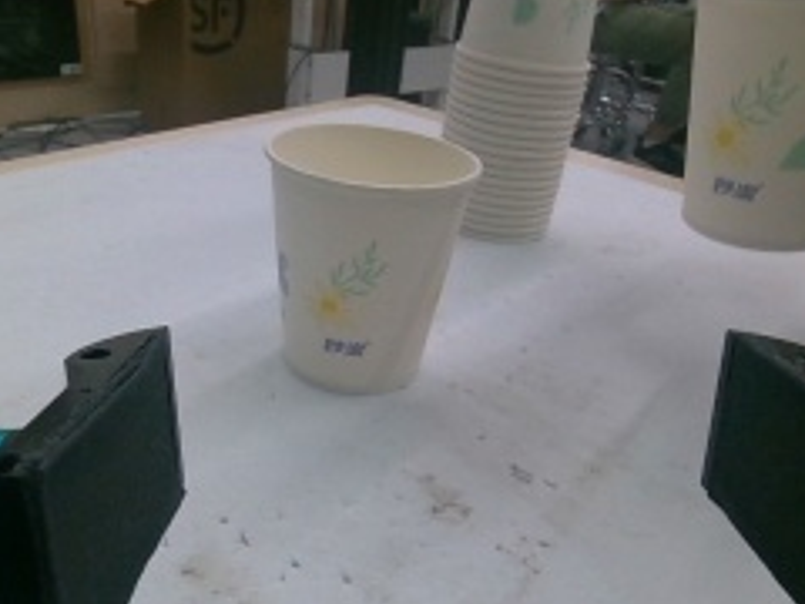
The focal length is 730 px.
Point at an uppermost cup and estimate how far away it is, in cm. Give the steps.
Pixel: (528, 21)
Endpoints: (471, 13), (595, 13)
Apparent size = 595 - 471 = 124 px
Real size ~ 6.1 cm
Distance from the camera = focal length * real size / apparent size = 730 * 6.1 / 124 = 35.9 cm
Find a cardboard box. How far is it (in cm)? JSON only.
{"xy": [209, 5], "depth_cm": 233.6}
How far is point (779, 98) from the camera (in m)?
0.218
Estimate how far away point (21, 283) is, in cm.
30.7
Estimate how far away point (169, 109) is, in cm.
250.7
